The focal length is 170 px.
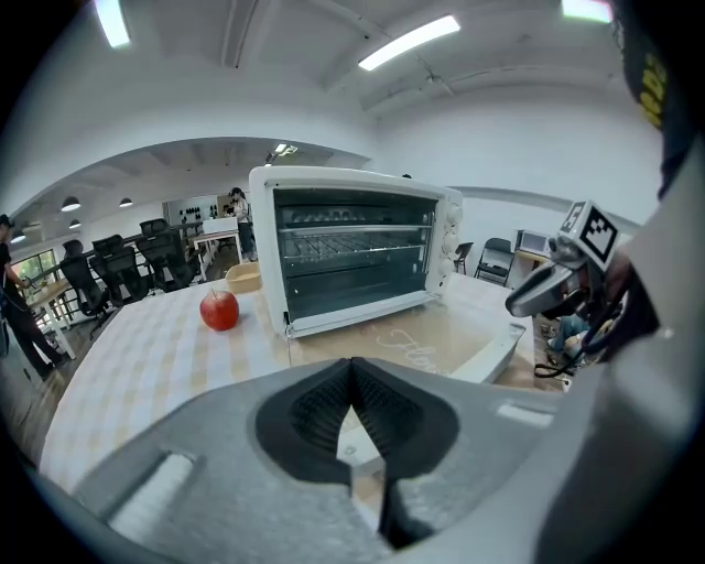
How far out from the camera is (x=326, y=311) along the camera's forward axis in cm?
31.1

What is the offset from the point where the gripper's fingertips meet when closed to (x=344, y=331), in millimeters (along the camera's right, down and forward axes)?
(-20, 47, 194)

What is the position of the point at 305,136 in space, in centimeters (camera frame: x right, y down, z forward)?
(-70.5, -223.4, 208.9)

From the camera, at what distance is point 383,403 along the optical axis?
0.224ft

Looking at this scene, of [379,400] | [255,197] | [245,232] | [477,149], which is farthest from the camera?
[245,232]

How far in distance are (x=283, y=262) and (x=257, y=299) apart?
24.4cm

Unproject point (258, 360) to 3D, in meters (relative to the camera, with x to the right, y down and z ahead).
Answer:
(-0.147, 0.132, 0.228)

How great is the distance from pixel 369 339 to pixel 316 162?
198.92 inches

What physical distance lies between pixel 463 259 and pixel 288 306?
261.4 centimetres

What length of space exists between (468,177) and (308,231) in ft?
9.356

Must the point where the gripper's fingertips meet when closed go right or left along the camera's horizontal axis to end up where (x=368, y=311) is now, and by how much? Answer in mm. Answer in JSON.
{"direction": "right", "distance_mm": 27}

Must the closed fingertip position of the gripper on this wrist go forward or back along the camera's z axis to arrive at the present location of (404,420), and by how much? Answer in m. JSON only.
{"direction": "back", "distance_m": 0.054}

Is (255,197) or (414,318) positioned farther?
(414,318)

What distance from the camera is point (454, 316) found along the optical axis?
1.101ft

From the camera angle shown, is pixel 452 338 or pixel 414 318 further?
pixel 414 318

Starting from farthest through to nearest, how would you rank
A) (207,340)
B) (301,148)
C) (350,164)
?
1. (350,164)
2. (301,148)
3. (207,340)

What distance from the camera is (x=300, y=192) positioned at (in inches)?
8.73

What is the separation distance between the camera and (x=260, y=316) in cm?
33.9

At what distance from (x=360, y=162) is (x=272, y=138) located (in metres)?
1.992

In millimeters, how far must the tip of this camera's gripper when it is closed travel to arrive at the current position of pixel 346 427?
119

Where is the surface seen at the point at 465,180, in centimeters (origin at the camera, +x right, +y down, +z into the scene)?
(172.0, -146.9, 198.1)

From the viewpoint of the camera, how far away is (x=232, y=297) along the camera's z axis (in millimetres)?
298

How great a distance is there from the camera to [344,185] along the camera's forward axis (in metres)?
0.227

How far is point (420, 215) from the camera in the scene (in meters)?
0.358

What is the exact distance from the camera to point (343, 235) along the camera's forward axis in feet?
0.956

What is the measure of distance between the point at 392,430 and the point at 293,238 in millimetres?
259

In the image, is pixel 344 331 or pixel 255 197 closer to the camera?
pixel 255 197
